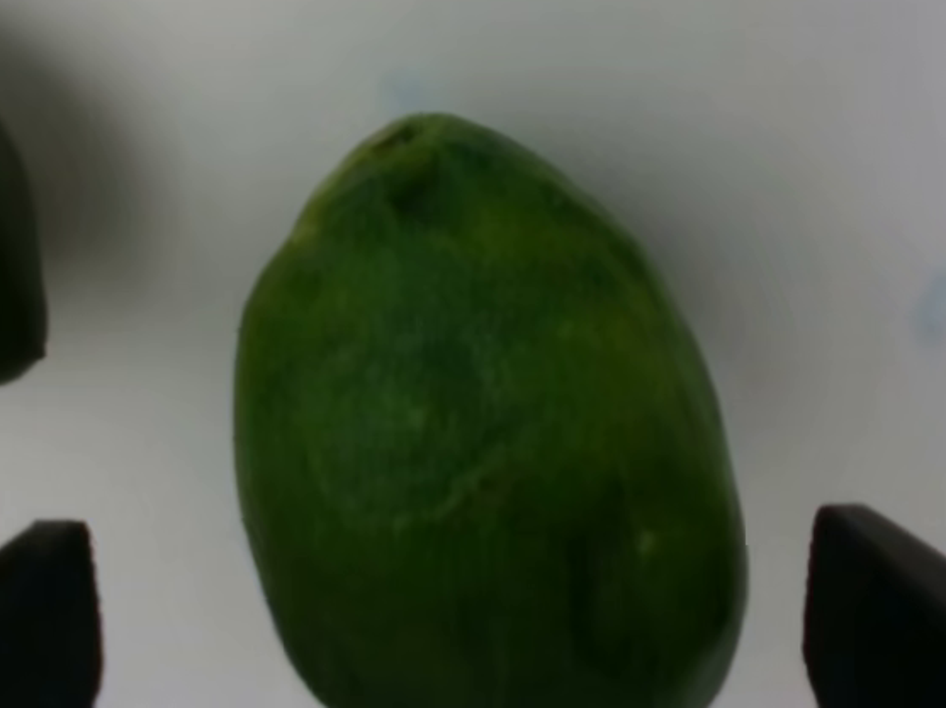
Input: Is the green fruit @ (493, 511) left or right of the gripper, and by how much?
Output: 0.4 centimeters right
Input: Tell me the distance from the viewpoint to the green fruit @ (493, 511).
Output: 11.6 centimeters
